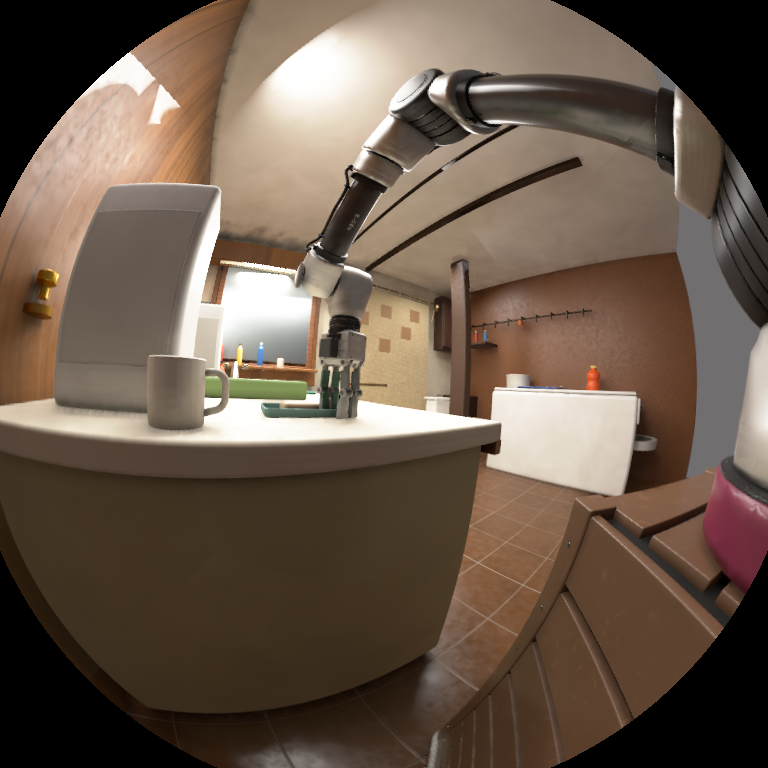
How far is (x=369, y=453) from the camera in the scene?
328 millimetres

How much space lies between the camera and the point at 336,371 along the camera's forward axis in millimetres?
514

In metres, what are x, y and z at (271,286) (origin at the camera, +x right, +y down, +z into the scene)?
(-1.289, -1.117, 2.549)

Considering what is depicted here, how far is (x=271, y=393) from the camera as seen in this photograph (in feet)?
2.67

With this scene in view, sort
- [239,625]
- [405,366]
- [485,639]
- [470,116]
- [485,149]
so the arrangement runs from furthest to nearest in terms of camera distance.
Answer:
1. [405,366]
2. [485,149]
3. [485,639]
4. [239,625]
5. [470,116]

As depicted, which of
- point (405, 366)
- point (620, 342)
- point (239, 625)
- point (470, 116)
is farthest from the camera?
point (405, 366)

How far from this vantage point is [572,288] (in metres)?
2.45

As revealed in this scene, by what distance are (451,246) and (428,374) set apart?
2.03 meters

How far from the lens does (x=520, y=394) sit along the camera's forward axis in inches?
97.60

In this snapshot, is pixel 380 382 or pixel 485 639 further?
pixel 380 382

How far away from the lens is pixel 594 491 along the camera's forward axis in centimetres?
164.6

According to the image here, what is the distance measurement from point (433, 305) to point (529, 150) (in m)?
3.07

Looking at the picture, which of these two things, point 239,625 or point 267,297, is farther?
point 267,297

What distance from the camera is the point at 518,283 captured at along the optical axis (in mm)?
3149

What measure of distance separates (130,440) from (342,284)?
1.359 feet

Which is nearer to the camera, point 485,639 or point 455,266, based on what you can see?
point 485,639

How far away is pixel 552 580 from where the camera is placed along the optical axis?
0.455 ft

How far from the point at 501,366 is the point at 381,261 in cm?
224.7

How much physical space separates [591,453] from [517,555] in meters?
1.39

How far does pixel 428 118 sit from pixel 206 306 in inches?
51.74

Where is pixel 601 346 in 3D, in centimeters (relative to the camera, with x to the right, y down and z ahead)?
(256.7, -44.3, 217.7)

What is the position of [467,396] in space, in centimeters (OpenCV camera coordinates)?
(94.4, 14.1, 274.7)

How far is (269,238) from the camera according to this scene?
2401 mm
